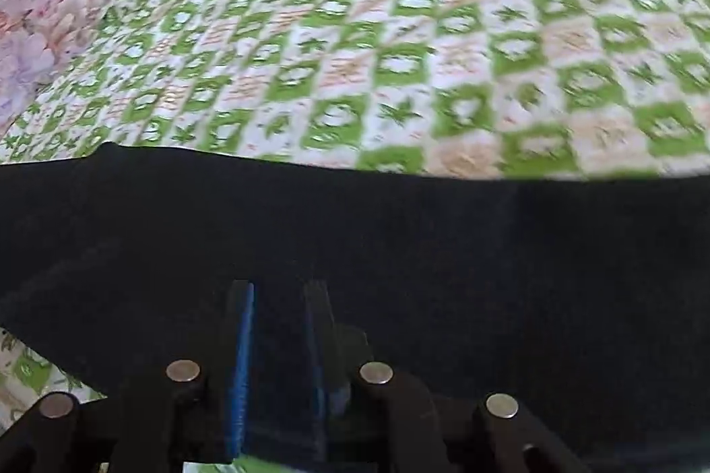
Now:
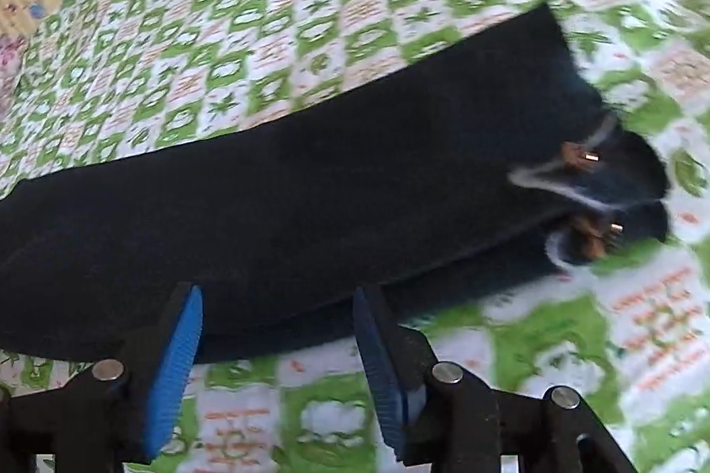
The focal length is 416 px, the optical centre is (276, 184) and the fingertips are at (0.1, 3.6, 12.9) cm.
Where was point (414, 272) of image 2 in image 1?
[692, 445]
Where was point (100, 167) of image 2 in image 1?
[220, 161]
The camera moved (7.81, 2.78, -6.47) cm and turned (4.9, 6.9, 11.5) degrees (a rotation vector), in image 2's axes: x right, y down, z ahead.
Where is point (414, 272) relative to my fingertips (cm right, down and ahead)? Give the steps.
Same point in image 1: (692, 445)
Lens distortion: too large to triangulate
Estimated depth: about 13.8 cm
Right of the camera: about 4.9 cm
Down from the camera: about 3.1 cm
From the fingertips = (right, down, depth) - fingertips = (4.9, 3.1, 13.8) - (0.1, 3.6, 12.9) = (4.8, -0.5, 0.9) cm
Would the fingertips close on that exact spot? maybe
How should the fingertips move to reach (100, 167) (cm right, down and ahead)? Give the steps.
Same point in image 1: (220, 161)
Lens distortion: too large to triangulate
Estimated depth: about 31.8 cm
Right of the camera: about -14.4 cm
Down from the camera: about -1.4 cm
From the fingertips = (right, down, depth) - fingertips = (-14.4, -1.4, 31.8) - (0.1, 3.6, 12.9) = (-14.5, -5.0, 18.9) cm
Would the fingertips close on that exact spot? no
